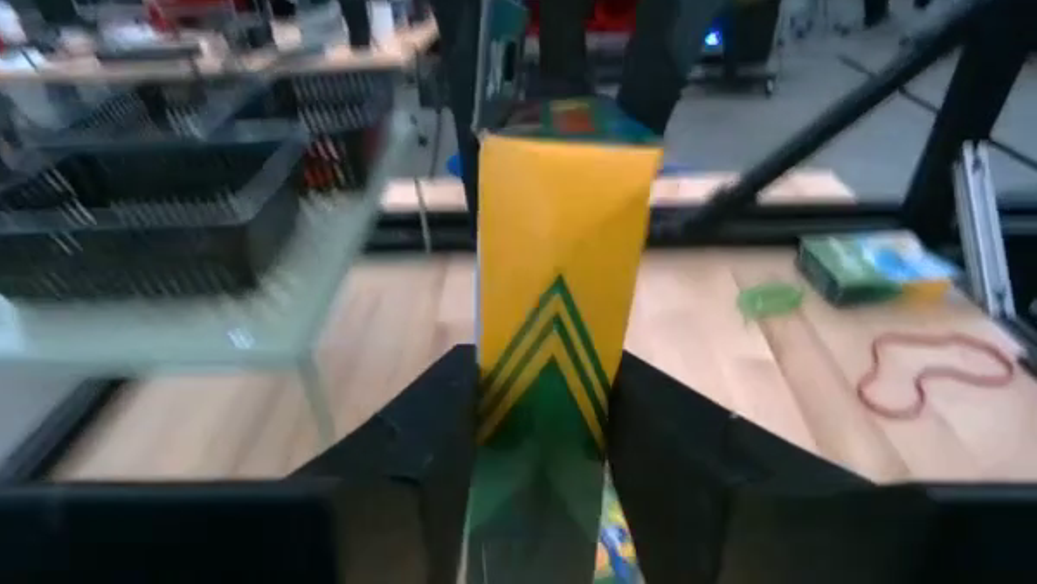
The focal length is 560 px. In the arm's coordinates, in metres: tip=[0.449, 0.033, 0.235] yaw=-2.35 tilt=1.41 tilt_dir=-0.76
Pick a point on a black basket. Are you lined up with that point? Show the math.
Black basket: at (159, 218)
Going straight down, the gripper lands: below the image
Offset right in the image ~ -0.160 m
Offset up in the image ~ 0.145 m
Image right, in the arm's axes = (cos(yaw), sin(yaw)) = (cos(-2.35), sin(-2.35)) = (-0.703, -0.711)
Image up, in the arm's axes = (-sin(yaw), cos(yaw)) = (0.711, -0.703)
Move = offset right * image right + offset up * image up = -0.160 * (-0.703, -0.711) + 0.145 * (0.711, -0.703) = (0.216, 0.012) m
Goal = tip + move = (0.449, 0.033) + (0.216, 0.012) = (0.665, 0.045) m
Distance to move = sqrt(0.216**2 + 0.012**2) = 0.216 m
Lined up (within 0.02 m)? 0.216 >= 0.02, so no
